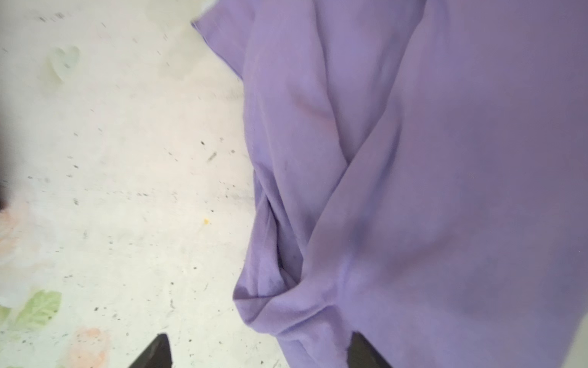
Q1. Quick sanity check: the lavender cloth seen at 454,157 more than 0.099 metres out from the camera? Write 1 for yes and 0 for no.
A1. 1

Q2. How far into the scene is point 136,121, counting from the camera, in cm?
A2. ~21.5 centimetres

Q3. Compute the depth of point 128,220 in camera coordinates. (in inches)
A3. ~7.9 inches

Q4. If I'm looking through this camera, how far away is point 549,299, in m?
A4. ~0.138 metres

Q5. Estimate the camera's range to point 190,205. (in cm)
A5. ~20.2 centimetres

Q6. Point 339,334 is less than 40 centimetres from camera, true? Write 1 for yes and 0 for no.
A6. 1

